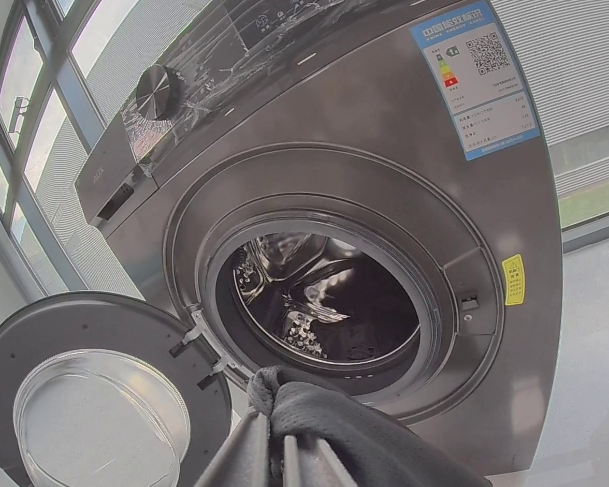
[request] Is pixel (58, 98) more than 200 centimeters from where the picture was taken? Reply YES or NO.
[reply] NO
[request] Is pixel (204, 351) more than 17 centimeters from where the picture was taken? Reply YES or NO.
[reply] YES
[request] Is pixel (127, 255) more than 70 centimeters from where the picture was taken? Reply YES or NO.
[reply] NO
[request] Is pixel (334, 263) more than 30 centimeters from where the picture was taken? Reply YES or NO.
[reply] YES
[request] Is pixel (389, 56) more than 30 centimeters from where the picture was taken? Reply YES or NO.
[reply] NO
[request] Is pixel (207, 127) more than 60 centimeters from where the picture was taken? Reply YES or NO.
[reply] NO
